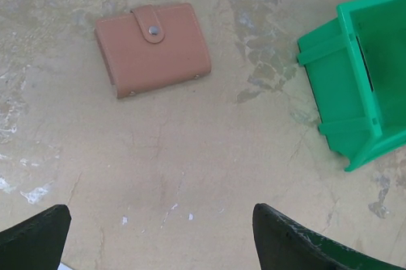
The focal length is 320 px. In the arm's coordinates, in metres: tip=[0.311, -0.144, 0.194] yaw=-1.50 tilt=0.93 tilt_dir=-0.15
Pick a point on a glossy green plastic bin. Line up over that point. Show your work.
Glossy green plastic bin: at (328, 82)
Spot straight below the gripper: (115, 194)
Offset right in the picture ≈ 0.237 m
Offset up in the picture ≈ 0.128 m
Picture right, in the arm's axes = (cos(yaw), sin(yaw)) = (cos(-1.50), sin(-1.50)) = (0.071, -0.997)
Picture up, in the arm's axes = (-sin(yaw), cos(yaw)) = (0.997, 0.071)
Move = offset right · picture right + offset up · picture up = 0.237 · (0.071, -0.997) + 0.128 · (0.997, 0.071) = (0.144, -0.227) m
Target = tip + move = (0.311, -0.144) + (0.144, -0.227) = (0.455, -0.371) m
Distance to move = √(0.144² + (-0.227)²) = 0.269 m
Lined up before moving (within 0.02 m)? 0.269 ≥ 0.02, so no
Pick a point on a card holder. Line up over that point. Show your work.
Card holder: at (153, 48)
Spot straight below the gripper: (115, 194)
Offset right in the picture ≈ 0.031 m
Offset up in the picture ≈ 0.143 m
Picture right, in the arm's axes = (cos(yaw), sin(yaw)) = (cos(-1.50), sin(-1.50)) = (0.071, -0.997)
Picture up, in the arm's axes = (-sin(yaw), cos(yaw)) = (0.997, 0.071)
Move = offset right · picture right + offset up · picture up = 0.031 · (0.071, -0.997) + 0.143 · (0.997, 0.071) = (0.145, -0.021) m
Target = tip + move = (0.311, -0.144) + (0.145, -0.021) = (0.456, -0.165) m
Distance to move = √(0.145² + (-0.021)²) = 0.147 m
Lined up before moving (within 0.02 m)? 0.147 ≥ 0.02, so no
